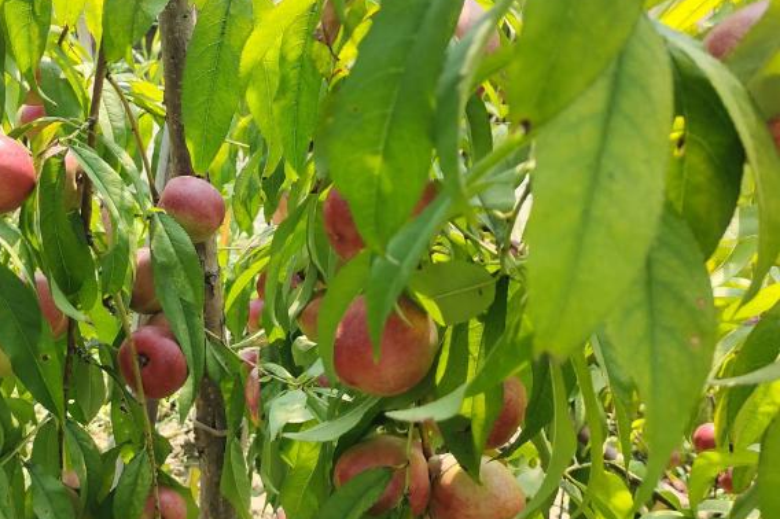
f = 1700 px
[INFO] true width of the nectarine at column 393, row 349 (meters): 0.06
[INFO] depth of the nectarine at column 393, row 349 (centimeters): 94
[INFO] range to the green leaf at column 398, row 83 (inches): 25
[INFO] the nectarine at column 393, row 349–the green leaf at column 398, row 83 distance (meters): 0.33
